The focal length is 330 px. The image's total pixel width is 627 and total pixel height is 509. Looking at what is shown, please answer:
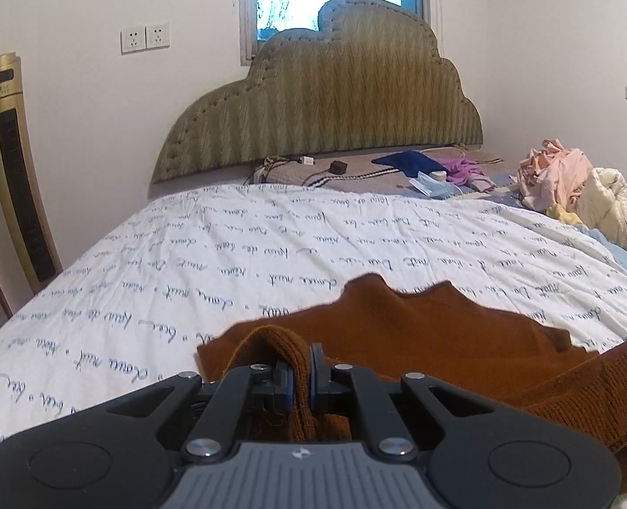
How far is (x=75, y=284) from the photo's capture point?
0.424 metres

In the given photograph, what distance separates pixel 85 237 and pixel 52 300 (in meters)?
0.770

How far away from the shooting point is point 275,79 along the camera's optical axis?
3.761 ft

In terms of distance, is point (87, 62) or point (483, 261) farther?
point (87, 62)

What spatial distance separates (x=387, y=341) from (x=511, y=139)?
7.513 feet

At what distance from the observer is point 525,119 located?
1.795 m

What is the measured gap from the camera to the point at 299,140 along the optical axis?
1320 mm

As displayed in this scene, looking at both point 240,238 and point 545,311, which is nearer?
point 545,311

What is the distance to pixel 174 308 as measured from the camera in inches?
14.48

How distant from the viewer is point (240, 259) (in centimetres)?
47.9

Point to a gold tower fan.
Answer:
(14, 177)

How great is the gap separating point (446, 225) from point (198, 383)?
24.38 inches

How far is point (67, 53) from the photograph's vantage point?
70.2 centimetres

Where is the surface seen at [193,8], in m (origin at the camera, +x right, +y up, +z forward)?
(-0.425, 0.914, 0.892)

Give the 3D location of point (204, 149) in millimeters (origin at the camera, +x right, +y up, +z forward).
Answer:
(-393, 387, 1110)

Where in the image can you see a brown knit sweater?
(435,330)

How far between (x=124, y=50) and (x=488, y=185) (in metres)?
1.400

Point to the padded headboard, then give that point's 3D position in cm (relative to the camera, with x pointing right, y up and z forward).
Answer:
(325, 103), at (5.6, 65.4, 131.2)

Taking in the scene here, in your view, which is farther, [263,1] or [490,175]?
[490,175]

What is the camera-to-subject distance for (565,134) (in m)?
1.546
